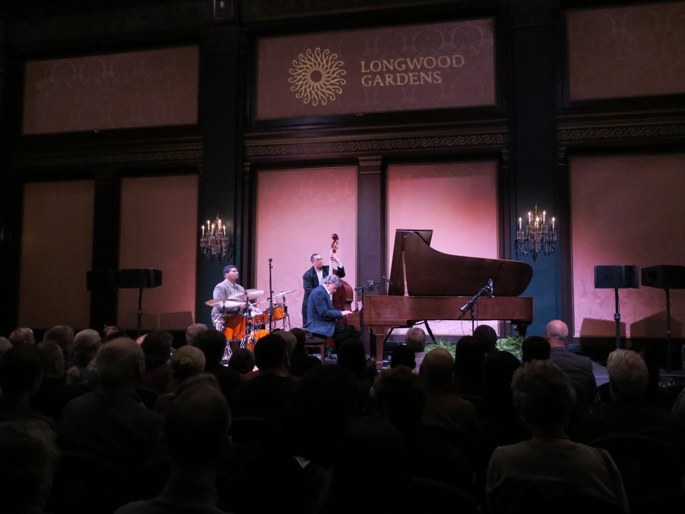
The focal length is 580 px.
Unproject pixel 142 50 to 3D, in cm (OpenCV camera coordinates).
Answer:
(-347, -358, 1015)

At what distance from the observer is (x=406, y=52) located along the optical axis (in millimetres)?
9109

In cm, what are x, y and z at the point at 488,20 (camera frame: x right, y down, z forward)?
(225, -364, 884)

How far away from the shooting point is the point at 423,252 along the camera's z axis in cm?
684

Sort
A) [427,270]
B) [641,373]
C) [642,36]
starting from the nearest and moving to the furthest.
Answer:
[641,373]
[427,270]
[642,36]

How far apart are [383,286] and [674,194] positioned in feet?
14.6

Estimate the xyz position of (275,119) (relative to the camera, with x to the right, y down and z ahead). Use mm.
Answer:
(-1086, -2240, 9471)

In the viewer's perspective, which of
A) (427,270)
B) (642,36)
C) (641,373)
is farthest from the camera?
(642,36)

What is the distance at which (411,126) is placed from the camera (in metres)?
8.94

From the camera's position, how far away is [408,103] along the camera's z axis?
9.07m

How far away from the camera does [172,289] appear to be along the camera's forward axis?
32.2ft

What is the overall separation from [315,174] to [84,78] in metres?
4.58

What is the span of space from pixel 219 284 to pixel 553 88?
5.61 meters

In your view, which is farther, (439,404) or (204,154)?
(204,154)

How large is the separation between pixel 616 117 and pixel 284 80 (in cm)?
515

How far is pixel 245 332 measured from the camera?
7.91 m

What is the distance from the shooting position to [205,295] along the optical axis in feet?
30.6

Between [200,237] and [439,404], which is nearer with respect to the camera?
[439,404]

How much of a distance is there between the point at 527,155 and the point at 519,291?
250cm

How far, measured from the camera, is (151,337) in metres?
3.52

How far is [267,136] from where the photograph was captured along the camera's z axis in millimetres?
9451

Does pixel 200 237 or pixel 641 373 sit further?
pixel 200 237

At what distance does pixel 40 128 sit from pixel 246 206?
4.17 m
